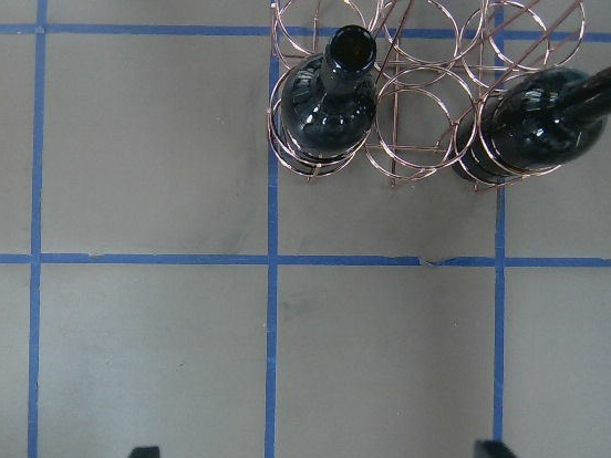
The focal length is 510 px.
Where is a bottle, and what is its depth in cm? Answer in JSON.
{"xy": [547, 121], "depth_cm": 35.6}
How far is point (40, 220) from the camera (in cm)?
52.7
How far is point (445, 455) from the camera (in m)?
0.534
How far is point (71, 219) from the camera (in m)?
0.528
